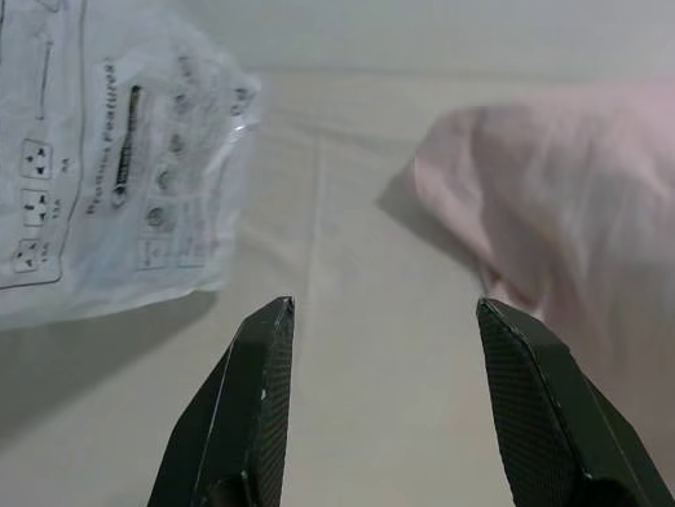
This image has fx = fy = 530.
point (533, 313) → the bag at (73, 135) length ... 32.6 centimeters.
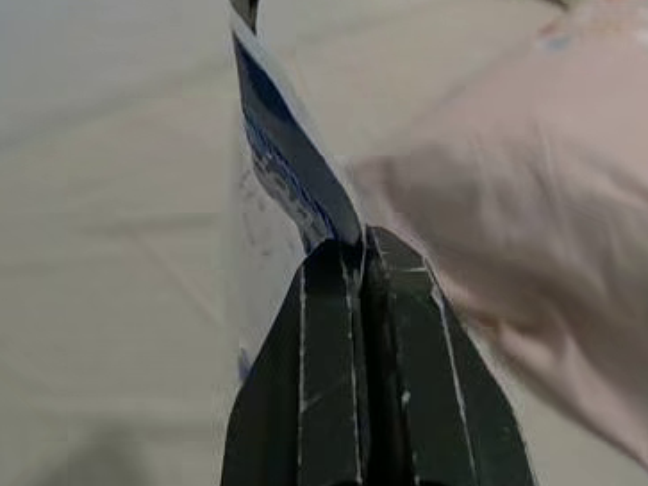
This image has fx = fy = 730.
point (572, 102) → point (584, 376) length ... 21.1 centimeters.
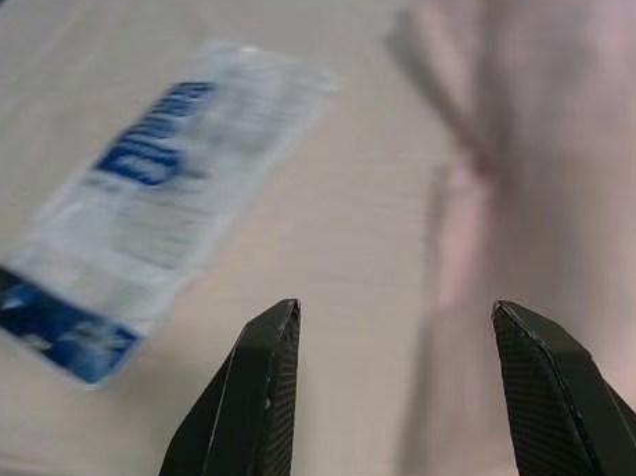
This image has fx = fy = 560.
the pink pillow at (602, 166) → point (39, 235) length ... 42.9 centimeters.
